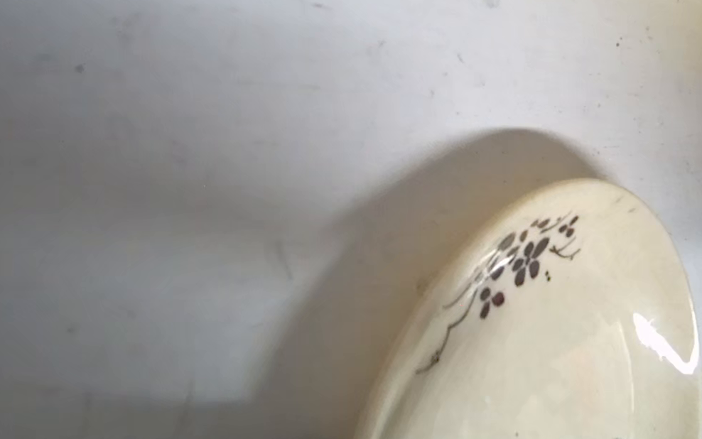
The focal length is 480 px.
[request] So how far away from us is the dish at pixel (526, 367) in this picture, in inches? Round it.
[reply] 5 inches
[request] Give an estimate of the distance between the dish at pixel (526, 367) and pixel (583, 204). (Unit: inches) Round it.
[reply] 2 inches
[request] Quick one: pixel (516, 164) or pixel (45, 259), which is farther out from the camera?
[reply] Pixel (516, 164)
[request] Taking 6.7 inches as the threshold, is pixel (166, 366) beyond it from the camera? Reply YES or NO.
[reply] NO
